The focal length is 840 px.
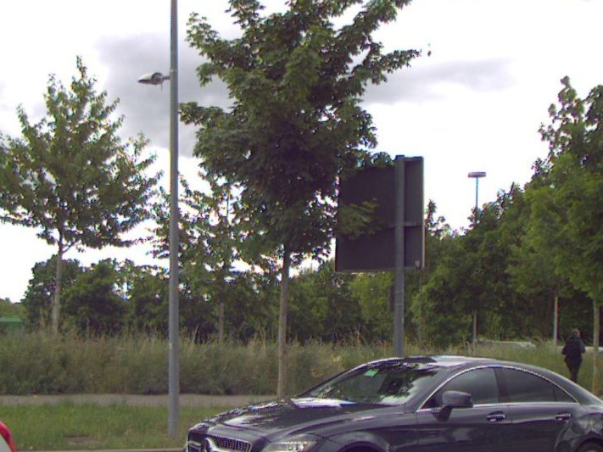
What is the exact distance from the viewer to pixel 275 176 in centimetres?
1273

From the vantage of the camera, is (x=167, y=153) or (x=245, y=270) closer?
(x=167, y=153)

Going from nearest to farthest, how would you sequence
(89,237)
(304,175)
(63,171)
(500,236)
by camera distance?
(304,175) < (63,171) < (89,237) < (500,236)

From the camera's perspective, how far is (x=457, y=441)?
7.19 metres

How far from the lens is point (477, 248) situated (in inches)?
1289

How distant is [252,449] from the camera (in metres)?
6.50

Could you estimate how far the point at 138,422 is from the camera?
11.6 metres

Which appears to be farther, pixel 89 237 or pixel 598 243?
pixel 89 237

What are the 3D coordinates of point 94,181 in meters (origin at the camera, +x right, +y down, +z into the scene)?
(-4.28, -0.90, 17.10)

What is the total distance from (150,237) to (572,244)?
452 inches

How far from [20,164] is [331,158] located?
8101 millimetres

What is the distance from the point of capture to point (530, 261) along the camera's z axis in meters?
28.2

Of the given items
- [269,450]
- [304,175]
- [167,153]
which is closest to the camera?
[269,450]

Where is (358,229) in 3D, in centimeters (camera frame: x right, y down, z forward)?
(92, 8, 1443)

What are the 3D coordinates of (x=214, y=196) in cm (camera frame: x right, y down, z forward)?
(-249, -81, 2369)

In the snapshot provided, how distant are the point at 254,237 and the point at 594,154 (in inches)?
327

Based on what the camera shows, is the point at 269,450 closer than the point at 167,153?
Yes

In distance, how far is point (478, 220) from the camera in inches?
1353

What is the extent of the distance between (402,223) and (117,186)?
6936mm

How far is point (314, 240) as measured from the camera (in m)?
14.5

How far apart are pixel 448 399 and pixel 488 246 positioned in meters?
29.0

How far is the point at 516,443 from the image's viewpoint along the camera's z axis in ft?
24.8

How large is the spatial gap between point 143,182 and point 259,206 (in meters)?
7.15
